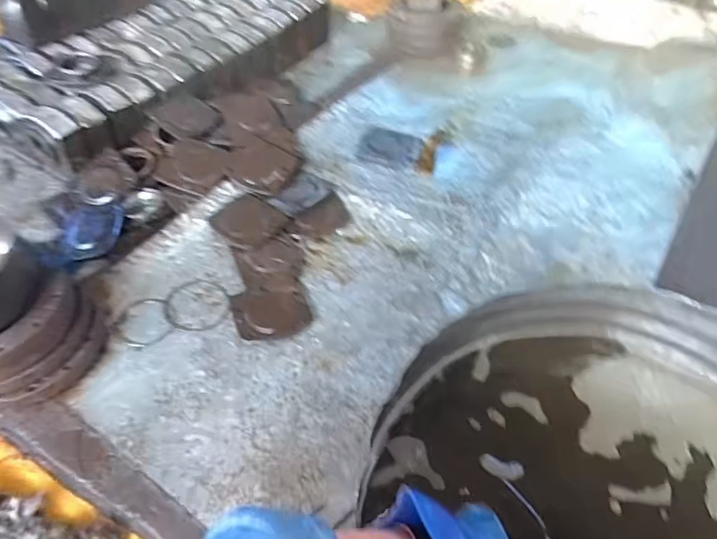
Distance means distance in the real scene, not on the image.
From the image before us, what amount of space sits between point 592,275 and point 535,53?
0.968 metres

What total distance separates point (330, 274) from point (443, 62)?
998 millimetres

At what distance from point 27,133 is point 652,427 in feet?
4.566

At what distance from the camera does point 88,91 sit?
1322mm

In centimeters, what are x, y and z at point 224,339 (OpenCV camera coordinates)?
(-25.9, 13.4, 101.6)

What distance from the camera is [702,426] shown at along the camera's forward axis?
2.017 feet

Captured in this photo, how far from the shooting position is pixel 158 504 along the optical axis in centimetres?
81.2

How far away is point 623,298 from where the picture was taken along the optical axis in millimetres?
656

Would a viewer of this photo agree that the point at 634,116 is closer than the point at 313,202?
No

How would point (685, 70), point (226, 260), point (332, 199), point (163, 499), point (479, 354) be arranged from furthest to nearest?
1. point (685, 70)
2. point (332, 199)
3. point (226, 260)
4. point (163, 499)
5. point (479, 354)

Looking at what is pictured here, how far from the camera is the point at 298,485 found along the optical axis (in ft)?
2.741

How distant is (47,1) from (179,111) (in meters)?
0.496

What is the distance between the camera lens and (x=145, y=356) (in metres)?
0.988

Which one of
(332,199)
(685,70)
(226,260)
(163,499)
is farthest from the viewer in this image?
(685,70)

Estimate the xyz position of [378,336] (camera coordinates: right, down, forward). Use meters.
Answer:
(0.039, 0.130, 1.027)

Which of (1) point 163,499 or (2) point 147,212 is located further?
(2) point 147,212

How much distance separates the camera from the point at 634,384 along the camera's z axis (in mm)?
656

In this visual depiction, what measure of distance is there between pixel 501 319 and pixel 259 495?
0.474 m

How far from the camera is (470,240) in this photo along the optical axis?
3.826 feet

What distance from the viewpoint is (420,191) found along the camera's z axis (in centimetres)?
129.9

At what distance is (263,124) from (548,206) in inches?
29.32

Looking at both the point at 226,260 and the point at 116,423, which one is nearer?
the point at 116,423

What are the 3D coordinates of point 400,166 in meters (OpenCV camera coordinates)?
(0.109, -0.265, 1.364)
